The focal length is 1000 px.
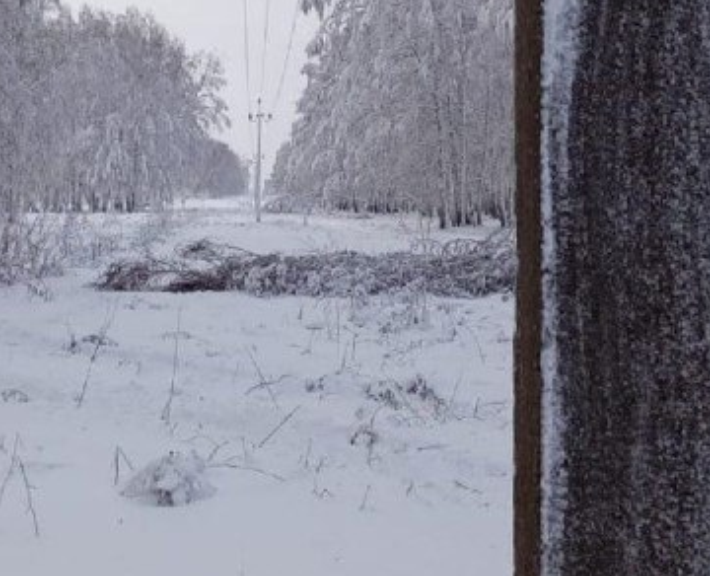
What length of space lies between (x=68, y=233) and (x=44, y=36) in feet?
48.2

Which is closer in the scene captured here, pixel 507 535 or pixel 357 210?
pixel 507 535

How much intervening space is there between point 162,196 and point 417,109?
92.2 feet

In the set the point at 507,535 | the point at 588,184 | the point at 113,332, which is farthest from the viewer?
the point at 113,332

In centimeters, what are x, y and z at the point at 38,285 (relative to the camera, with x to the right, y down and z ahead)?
(-365, -6, 1174)

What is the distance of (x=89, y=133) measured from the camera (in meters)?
49.6

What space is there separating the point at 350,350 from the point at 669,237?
6331 mm

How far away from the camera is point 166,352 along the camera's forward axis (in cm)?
747

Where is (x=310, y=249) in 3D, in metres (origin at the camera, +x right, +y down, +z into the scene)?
(-0.71, -0.65, 16.24)

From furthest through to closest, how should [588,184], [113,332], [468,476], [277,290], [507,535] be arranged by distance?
[277,290] > [113,332] > [468,476] > [507,535] > [588,184]

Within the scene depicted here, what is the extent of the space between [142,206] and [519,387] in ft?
178

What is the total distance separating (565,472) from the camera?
4.01 feet

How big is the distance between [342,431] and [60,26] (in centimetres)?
3302

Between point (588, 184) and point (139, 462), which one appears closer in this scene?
point (588, 184)

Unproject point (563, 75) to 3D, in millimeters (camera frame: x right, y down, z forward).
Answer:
(252, -256, 1185)

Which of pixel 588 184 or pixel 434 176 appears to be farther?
pixel 434 176

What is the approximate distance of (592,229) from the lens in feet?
3.87

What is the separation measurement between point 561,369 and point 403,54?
89.3 feet

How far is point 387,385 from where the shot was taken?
5968 millimetres

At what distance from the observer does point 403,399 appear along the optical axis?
5753 mm

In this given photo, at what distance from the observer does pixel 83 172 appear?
163 ft

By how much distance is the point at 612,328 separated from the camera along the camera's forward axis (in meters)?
1.19

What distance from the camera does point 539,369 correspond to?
1.22 m
